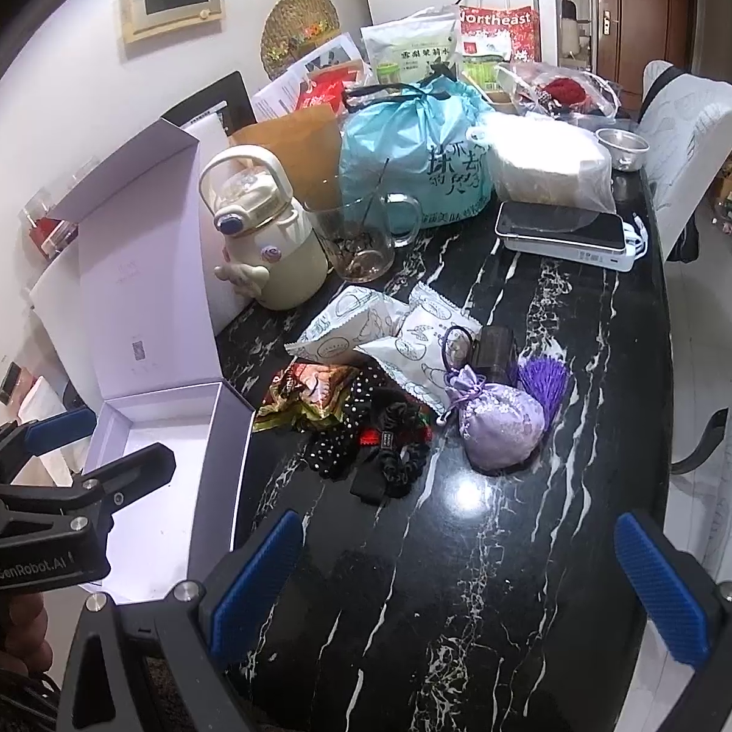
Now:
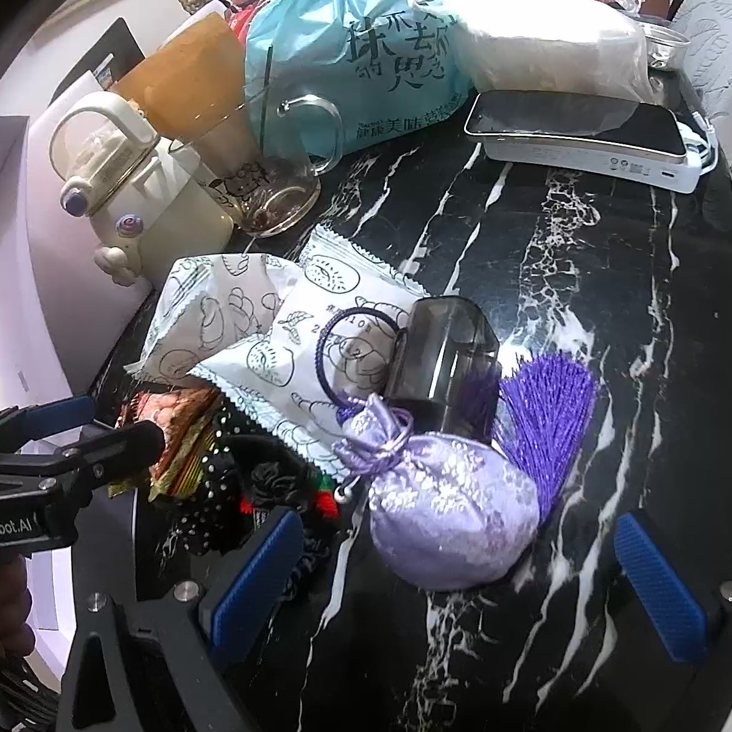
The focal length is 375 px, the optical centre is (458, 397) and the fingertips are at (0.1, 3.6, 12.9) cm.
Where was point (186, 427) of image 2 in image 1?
[335, 385]
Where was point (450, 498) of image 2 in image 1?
[506, 408]
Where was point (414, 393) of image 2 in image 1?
[486, 365]
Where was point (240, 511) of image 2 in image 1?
[360, 444]
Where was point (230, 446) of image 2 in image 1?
[373, 394]
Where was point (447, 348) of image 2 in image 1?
[500, 347]
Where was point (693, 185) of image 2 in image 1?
[630, 266]
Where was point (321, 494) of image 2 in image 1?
[425, 424]
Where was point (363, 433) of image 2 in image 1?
[463, 381]
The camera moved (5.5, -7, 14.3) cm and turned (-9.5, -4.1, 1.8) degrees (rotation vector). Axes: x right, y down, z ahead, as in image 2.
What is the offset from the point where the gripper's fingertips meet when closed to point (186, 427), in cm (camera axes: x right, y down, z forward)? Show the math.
In image 1: (335, 385)
Lens distortion: too large to triangulate
Estimated depth ~ 15.0 cm
Right of the camera ~ -13.5 cm
Down from the camera ~ 1.5 cm
From the fingertips = (right, down, depth) - fingertips = (-13.5, 1.5, 15.0) - (0.1, 3.6, 12.9) = (-13.6, -2.1, 2.1) cm
If I closed now, would that point be between the fingertips? no
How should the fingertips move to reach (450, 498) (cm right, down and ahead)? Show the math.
In image 1: (506, 408)
Lens distortion: small
With the camera's turn undone = (506, 408) rotated by (9.5, 4.1, -1.8) degrees = (534, 343)
Shift in y = 343 - 498 = -155 px
Pixels from centre = 343 - 397 = -54 px
Depth = (focal length * move down - pixels from centre * move ahead) / shift = (375 * (-7) - (-54) * 14.3) / (-155) = (-2625 - (-772.2)) / (-155) = -1852.8 / (-155) = 12.0 cm
Right of the camera = (x - centre x) * depth / focal length = (450 - 458) * 12.0 / 375 = -0.3 cm
Down from the camera = (y - centre y) * depth / focal length = (498 - 397) * 12.0 / 375 = 3.2 cm
From the fingertips = (right, down, depth) - fingertips = (-0.3, 3.2, 12.0) - (0.1, 3.6, 12.9) = (-0.4, -0.4, -0.9) cm
If I closed now, would that point be between the fingertips? yes
